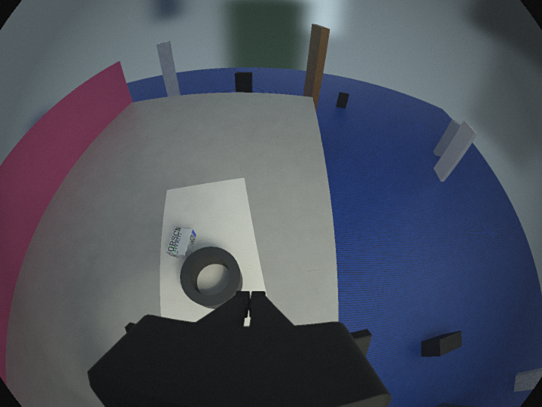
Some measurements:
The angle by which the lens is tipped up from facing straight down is 36°.
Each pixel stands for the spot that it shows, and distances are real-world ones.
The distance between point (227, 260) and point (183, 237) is 12.3 centimeters.
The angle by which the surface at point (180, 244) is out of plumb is 90°.
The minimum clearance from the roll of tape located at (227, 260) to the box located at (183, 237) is 1.9 centimeters.
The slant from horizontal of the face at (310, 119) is 0°.
